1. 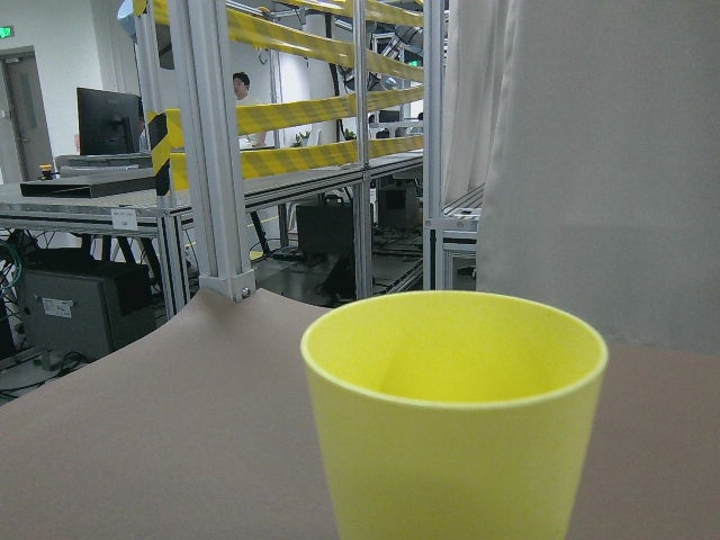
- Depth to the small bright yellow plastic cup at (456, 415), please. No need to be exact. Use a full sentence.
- The small bright yellow plastic cup at (456, 415) is at a depth of 12 centimeters.
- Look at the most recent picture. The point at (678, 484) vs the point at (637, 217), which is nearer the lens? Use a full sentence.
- Between the point at (678, 484) and the point at (637, 217), the one more in the foreground is the point at (678, 484).
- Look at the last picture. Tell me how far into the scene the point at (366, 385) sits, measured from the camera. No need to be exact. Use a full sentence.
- The z-distance from the camera to the point at (366, 385) is 18 centimeters.
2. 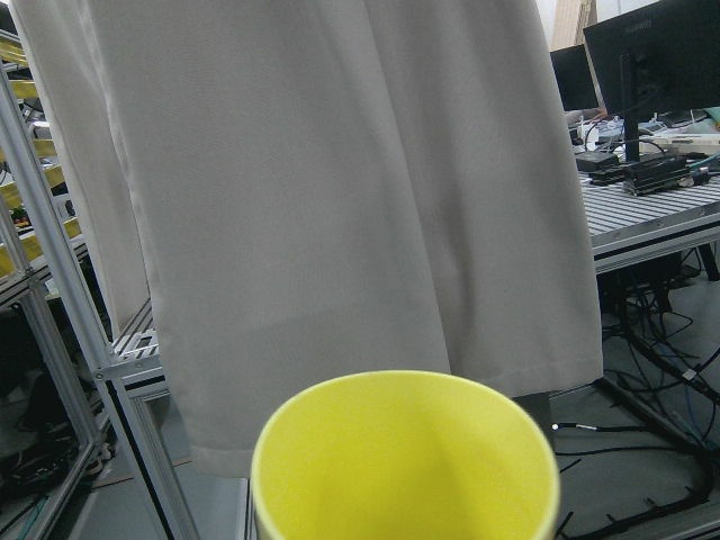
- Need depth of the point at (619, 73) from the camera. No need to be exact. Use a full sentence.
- The distance between the lens and the point at (619, 73) is 171 centimeters.
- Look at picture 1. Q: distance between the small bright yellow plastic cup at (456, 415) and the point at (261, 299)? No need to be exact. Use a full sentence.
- Taking depth into account, the small bright yellow plastic cup at (456, 415) and the point at (261, 299) are 34 centimeters apart.
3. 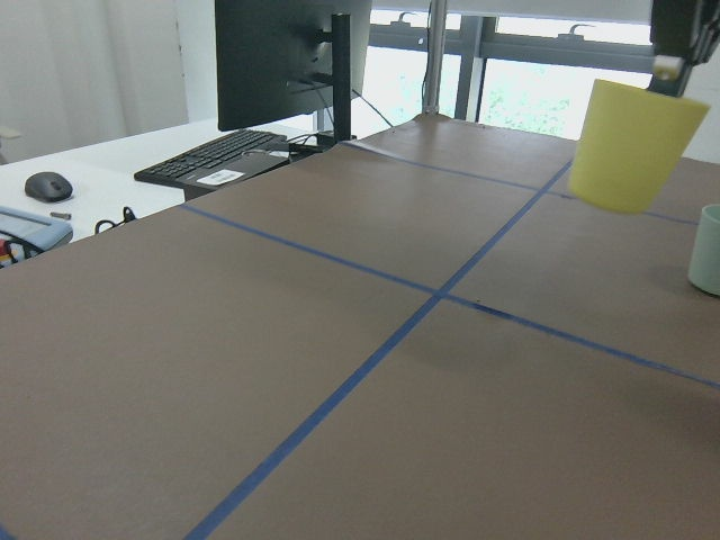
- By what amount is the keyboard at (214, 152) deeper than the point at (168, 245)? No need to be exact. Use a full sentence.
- Along the optical axis, the keyboard at (214, 152) is offset behind the point at (168, 245) by 60 centimeters.
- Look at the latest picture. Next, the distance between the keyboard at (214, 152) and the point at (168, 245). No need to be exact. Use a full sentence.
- Measured point to point, the keyboard at (214, 152) and the point at (168, 245) are 66 centimeters apart.
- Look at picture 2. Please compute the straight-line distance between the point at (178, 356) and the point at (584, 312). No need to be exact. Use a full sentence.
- The Euclidean distance from the point at (178, 356) to the point at (584, 312) measures 65 centimeters.
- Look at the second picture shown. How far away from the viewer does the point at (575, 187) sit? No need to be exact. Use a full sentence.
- The z-distance from the camera to the point at (575, 187) is 79 centimeters.
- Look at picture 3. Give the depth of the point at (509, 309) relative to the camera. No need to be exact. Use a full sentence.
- In camera coordinates, the point at (509, 309) has a depth of 52 centimeters.
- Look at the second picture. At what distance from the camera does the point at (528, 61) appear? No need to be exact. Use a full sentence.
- The point at (528, 61) lies at roughly 73 centimeters from the camera.
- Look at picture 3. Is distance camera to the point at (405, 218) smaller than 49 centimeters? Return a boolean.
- false
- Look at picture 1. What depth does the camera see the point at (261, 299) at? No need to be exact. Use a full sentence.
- In camera coordinates, the point at (261, 299) has a depth of 44 centimeters.
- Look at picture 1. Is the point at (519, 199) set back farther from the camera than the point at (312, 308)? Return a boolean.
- true
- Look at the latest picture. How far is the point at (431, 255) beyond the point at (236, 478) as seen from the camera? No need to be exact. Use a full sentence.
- Compared with the point at (236, 478), the point at (431, 255) is farther from the lens by 29 centimeters.
